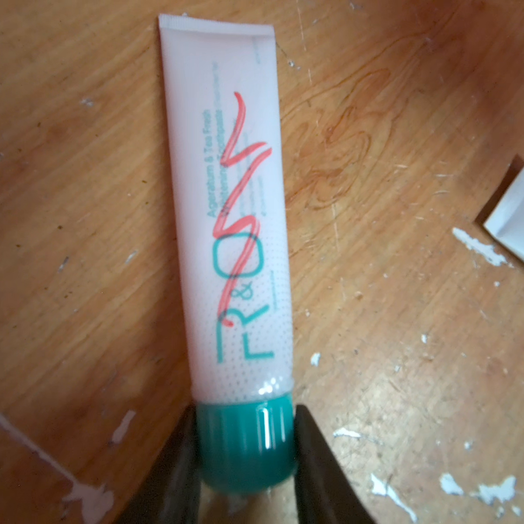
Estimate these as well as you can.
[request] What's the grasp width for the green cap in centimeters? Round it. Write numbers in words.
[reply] Three centimetres.
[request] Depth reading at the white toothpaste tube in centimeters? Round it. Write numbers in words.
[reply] Nine centimetres.
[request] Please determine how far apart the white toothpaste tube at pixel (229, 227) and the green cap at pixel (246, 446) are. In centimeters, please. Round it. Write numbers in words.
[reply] Six centimetres.
